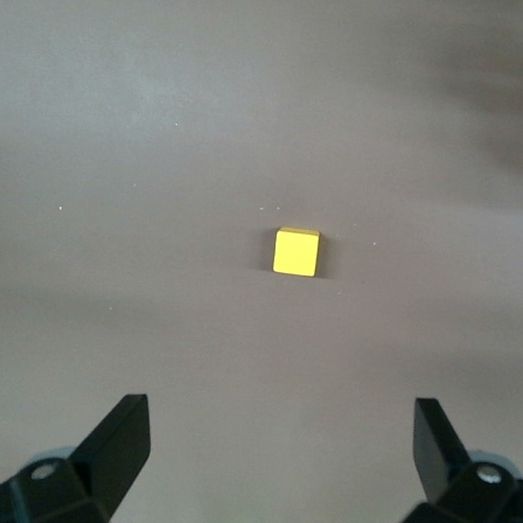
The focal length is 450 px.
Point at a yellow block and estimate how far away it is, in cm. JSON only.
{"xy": [295, 253], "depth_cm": 54.0}
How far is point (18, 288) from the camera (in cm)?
61.3
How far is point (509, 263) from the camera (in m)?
0.582
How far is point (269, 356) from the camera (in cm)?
61.4
